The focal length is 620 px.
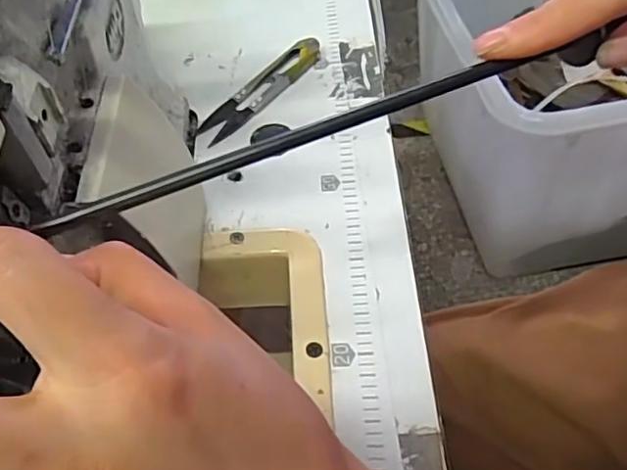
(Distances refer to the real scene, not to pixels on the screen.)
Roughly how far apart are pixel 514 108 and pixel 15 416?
0.709 meters

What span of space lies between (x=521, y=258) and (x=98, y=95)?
36.31 inches

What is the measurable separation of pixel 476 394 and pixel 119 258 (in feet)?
0.973

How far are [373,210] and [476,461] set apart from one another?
0.191m

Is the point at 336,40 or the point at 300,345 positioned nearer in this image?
the point at 300,345

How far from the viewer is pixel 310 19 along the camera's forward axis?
421mm

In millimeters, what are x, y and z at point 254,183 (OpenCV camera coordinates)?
(-34, -29, 344)

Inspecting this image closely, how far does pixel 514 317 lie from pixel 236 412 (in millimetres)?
342

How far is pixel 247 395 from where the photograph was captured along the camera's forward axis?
0.509 feet

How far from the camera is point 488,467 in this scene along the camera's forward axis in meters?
0.417

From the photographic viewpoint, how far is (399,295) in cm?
30.2

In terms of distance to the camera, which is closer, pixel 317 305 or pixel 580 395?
pixel 317 305

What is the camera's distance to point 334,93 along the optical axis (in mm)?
383

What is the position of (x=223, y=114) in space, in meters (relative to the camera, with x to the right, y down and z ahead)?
(-0.056, -0.075, 0.375)

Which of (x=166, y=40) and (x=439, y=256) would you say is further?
(x=439, y=256)

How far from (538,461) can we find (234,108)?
288mm

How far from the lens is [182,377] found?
14.1 centimetres

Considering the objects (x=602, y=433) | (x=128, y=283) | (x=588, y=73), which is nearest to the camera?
(x=128, y=283)

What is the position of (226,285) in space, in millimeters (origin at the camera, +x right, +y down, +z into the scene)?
(-47, 27, 330)

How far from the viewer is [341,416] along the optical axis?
10.68 inches

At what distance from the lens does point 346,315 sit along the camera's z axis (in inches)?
11.70

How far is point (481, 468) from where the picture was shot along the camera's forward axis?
41.7 centimetres

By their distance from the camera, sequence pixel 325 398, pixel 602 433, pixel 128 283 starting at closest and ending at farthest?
1. pixel 128 283
2. pixel 325 398
3. pixel 602 433
